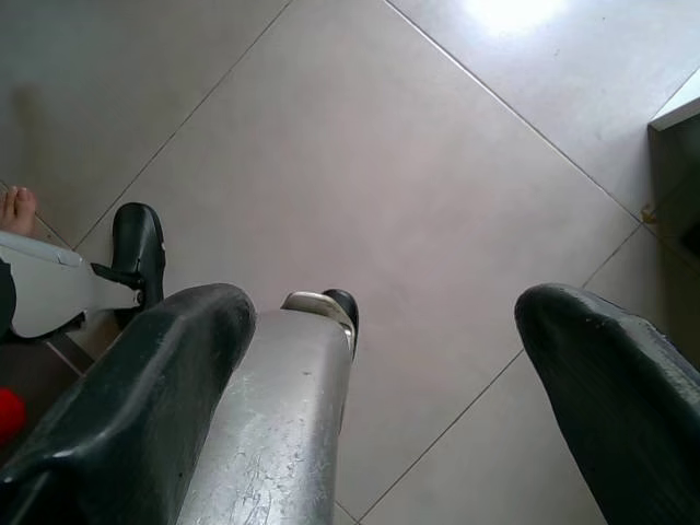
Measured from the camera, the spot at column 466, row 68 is 62.1 centimetres away.
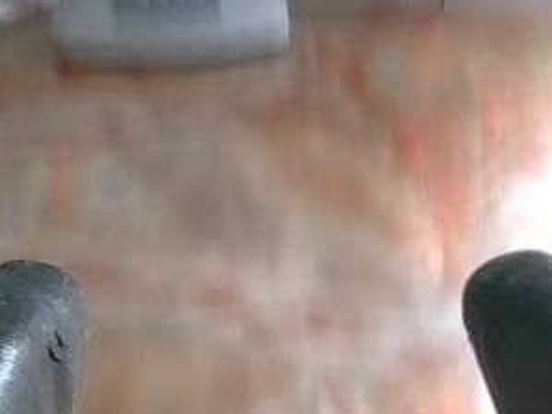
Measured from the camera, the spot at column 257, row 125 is 60.7 centimetres away.
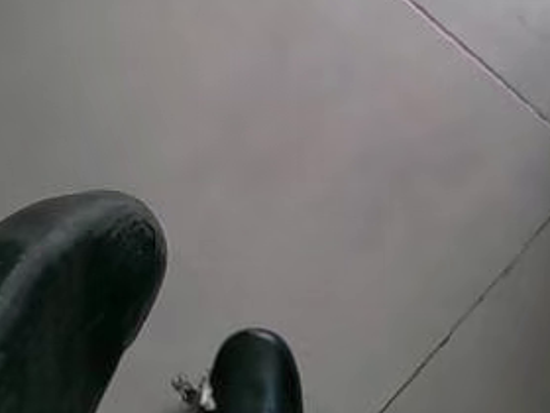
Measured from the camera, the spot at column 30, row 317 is 7.1 centimetres away.
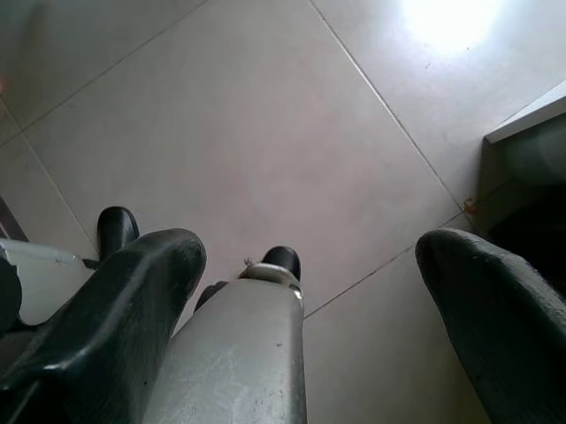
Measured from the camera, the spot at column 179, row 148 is 64.9 centimetres away.
